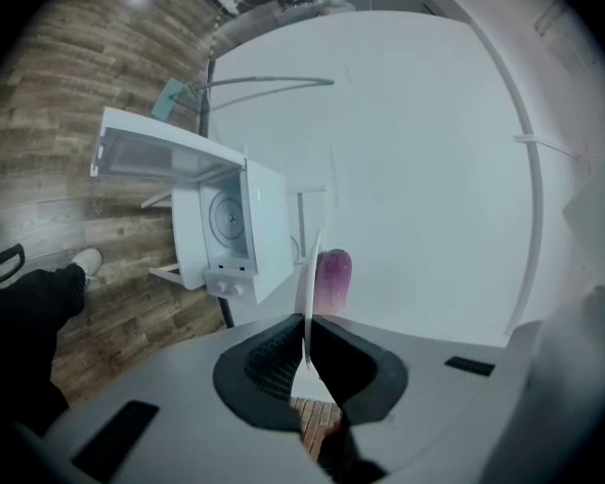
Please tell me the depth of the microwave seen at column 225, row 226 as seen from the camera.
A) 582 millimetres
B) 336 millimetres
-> A
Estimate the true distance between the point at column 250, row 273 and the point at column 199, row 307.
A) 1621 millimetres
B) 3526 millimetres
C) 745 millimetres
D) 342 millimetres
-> C
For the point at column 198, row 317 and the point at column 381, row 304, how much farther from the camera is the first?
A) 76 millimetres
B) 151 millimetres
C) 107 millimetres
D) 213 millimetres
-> B
